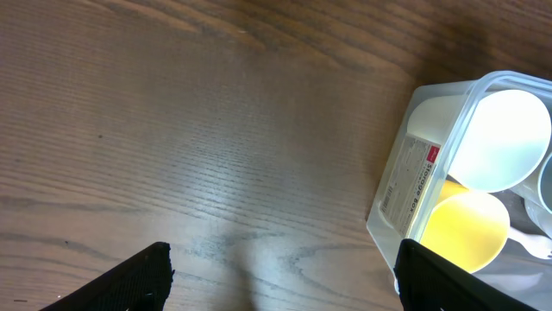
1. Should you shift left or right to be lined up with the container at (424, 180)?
Right.
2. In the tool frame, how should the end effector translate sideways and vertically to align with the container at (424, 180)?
Go 11.0 centimeters right and 3.5 centimeters down.
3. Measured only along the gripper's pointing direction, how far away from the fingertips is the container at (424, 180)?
10.8 centimeters along the approach axis.
